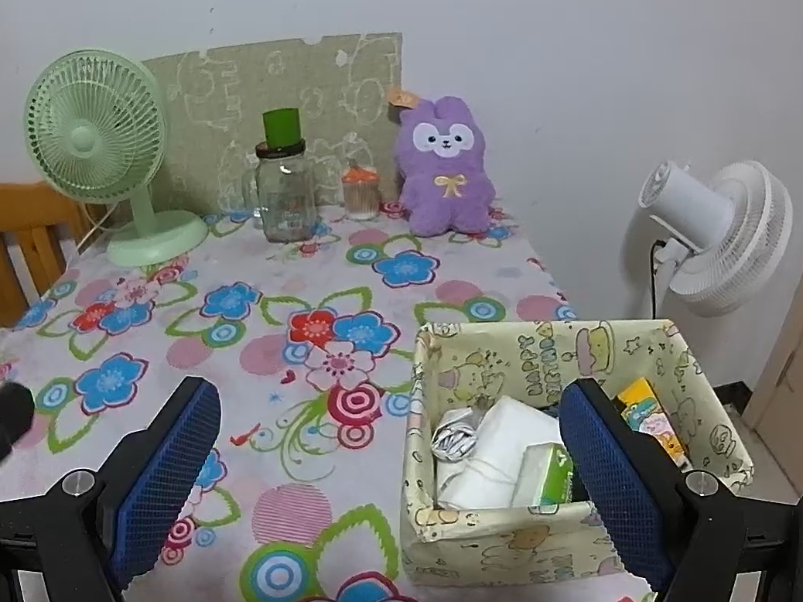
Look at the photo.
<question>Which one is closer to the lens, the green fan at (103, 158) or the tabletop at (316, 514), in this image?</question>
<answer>That's the tabletop.</answer>
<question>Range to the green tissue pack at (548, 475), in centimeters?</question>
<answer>The green tissue pack at (548, 475) sits about 23.5 cm away.</answer>
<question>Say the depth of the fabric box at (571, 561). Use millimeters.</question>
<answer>About 212 mm from the camera.</answer>
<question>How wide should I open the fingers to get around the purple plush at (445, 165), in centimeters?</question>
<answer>Probably around 12.6 cm.</answer>
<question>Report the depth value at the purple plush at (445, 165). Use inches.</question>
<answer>Around 26.0 in.</answer>
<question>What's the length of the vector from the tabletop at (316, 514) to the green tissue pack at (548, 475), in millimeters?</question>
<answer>~162 mm</answer>
